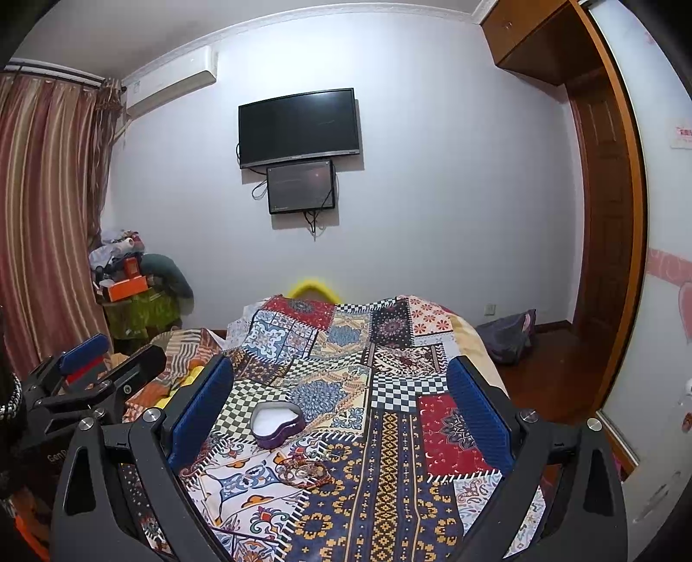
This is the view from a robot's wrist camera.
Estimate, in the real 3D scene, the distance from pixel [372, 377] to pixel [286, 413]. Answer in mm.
200 millimetres
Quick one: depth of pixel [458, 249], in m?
1.564 metres
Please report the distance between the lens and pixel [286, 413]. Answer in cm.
45.4 centimetres
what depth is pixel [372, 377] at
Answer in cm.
55.1 centimetres
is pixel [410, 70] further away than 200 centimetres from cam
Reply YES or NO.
NO
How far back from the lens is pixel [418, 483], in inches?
10.2 inches
